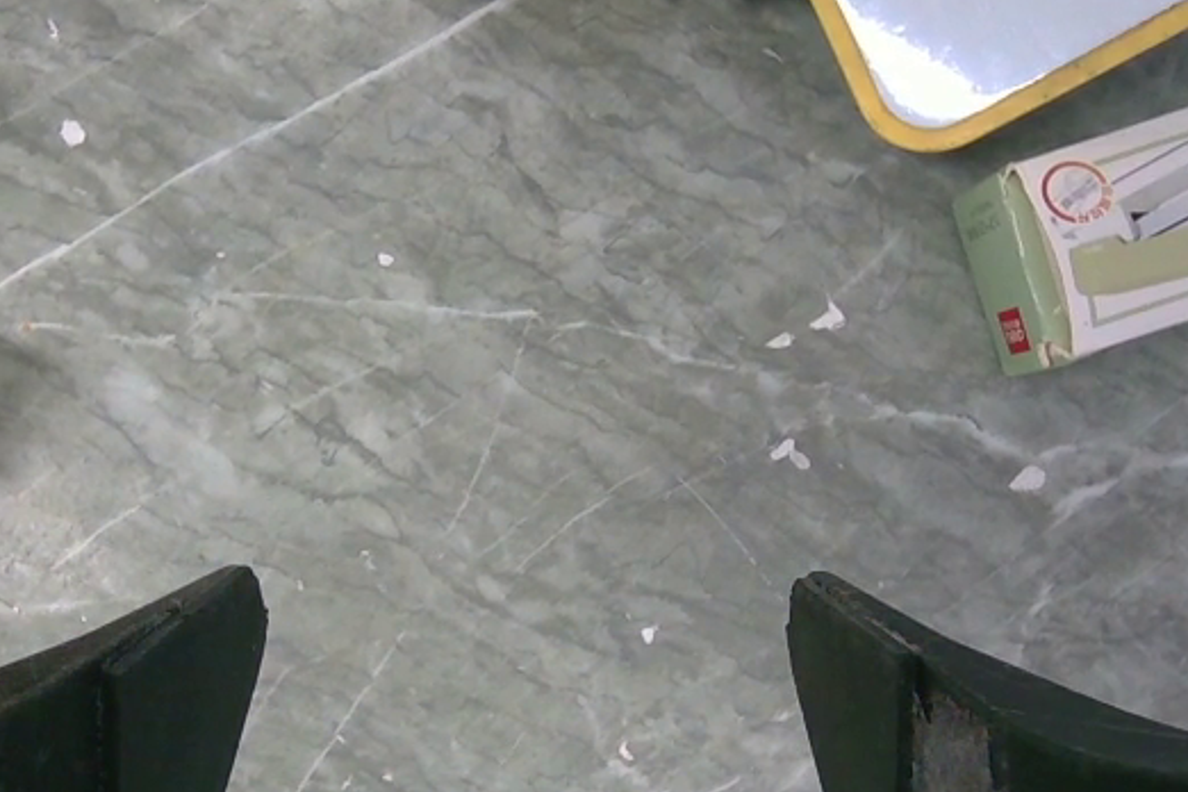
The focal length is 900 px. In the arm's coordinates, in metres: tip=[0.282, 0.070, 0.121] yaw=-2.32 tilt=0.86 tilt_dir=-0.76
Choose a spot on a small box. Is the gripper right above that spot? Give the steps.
Small box: pixel (1111, 240)
Where the gripper would land: (543, 528)
Error right in the image ≈ 0.146 m
Error up in the image ≈ 0.077 m
Image right, in the arm's axes = (cos(yaw), sin(yaw)) = (cos(-2.32), sin(-2.32)) = (-0.681, -0.732)
Image up, in the arm's axes = (-sin(yaw), cos(yaw)) = (0.732, -0.681)
Move = error right × image right + error up × image up = 0.146 × (-0.681, -0.732) + 0.077 × (0.732, -0.681) = (-0.043, -0.159) m
Goal = tip + move = (0.282, 0.070) + (-0.043, -0.159) = (0.239, -0.089) m
Distance to move = √((-0.043)² + (-0.159)²) = 0.165 m
Lined up (within 0.02 m)? 0.165 ≥ 0.02, so no
